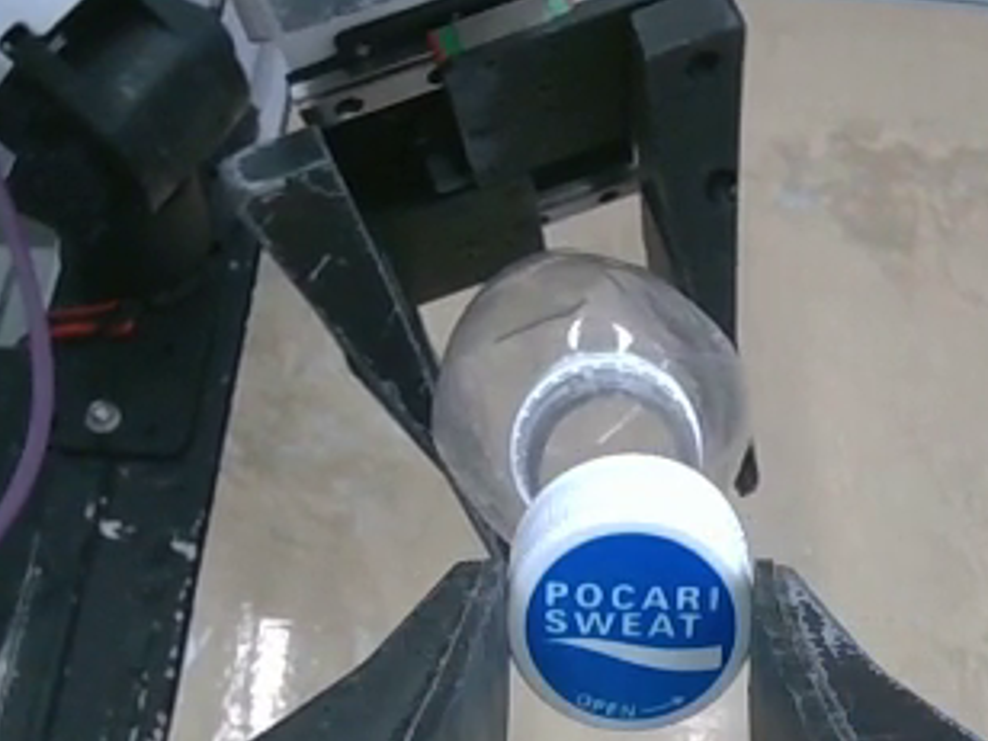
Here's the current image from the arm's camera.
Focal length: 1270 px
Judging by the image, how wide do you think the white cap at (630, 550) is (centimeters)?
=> 2.6 cm or so.
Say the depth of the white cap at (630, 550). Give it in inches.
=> Looks like 5.5 in.
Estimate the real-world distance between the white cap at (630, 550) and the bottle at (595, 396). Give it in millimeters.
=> Around 74 mm.
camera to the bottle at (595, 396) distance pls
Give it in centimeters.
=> The bottle at (595, 396) sits about 21.0 cm away.
